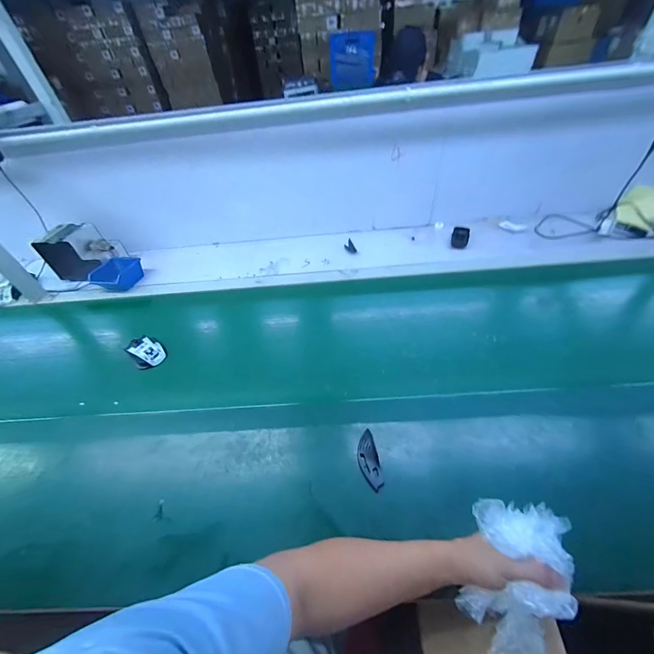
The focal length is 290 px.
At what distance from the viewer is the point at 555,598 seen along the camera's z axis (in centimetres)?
31.9

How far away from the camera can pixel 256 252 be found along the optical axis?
1.001 metres

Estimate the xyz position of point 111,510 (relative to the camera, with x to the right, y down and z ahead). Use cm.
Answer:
(-37.4, 32.0, 50.3)

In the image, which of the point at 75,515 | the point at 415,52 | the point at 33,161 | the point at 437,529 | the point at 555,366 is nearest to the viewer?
the point at 437,529

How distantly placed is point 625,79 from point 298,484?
128.9 centimetres

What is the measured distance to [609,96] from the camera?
0.799 meters

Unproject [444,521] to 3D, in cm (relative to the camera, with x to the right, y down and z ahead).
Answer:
(18.6, 30.8, 45.8)

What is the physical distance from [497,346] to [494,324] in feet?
0.249

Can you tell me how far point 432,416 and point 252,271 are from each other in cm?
67.0

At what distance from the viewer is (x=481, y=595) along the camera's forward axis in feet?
1.188

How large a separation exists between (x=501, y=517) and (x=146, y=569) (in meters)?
0.517

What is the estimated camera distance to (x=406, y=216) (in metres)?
1.002

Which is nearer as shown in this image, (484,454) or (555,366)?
(484,454)

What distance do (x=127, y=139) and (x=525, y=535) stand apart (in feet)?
4.198

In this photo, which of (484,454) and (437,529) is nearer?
(437,529)

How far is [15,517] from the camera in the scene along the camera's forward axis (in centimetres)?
50.9

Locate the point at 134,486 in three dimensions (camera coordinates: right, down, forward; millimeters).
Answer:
(-349, 289, 524)

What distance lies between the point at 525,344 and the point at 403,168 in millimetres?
628

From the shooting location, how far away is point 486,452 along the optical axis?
514 millimetres

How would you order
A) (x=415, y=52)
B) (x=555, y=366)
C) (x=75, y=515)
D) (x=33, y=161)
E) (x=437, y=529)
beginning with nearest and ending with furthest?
(x=437, y=529)
(x=75, y=515)
(x=555, y=366)
(x=33, y=161)
(x=415, y=52)

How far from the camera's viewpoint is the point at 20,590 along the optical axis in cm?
44.2

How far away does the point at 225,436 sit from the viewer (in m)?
0.561

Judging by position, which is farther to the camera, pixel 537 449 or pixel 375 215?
pixel 375 215
